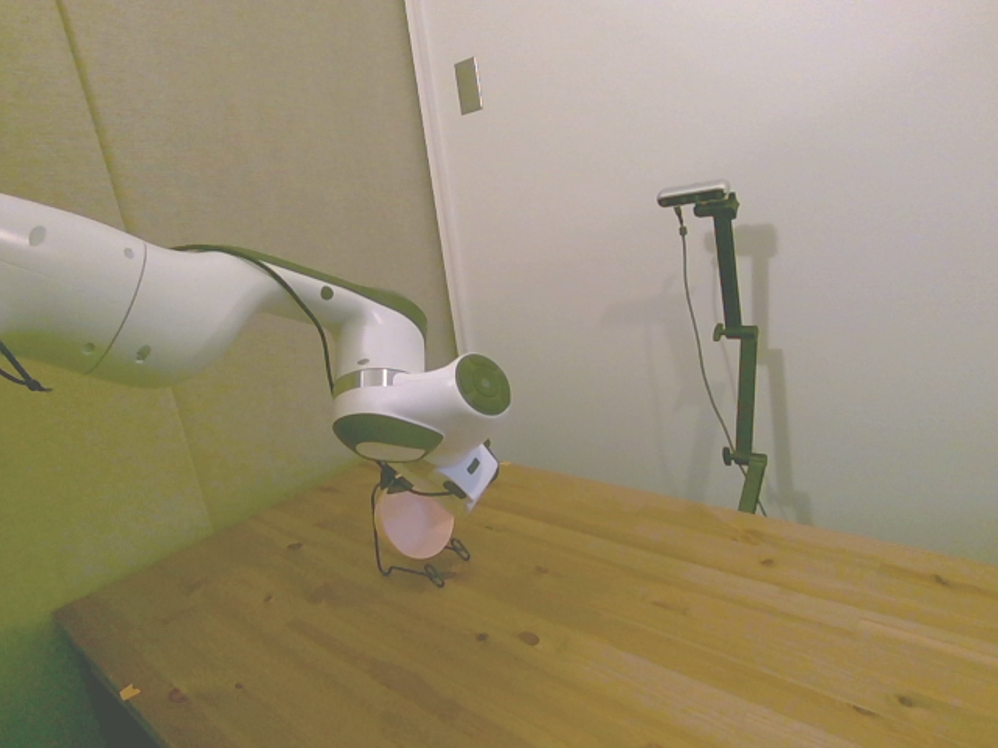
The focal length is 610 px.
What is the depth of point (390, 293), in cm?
64.9
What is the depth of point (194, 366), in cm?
47.0
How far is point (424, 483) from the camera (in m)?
0.786
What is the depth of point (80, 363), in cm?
43.1
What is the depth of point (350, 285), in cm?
62.5
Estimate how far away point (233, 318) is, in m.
0.488
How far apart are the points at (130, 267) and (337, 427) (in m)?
0.239
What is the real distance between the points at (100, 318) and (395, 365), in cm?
26.1
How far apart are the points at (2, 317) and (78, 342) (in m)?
0.044
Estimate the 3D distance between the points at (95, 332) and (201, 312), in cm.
7.0
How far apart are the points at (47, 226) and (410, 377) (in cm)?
30.9
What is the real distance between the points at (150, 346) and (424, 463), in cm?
33.4
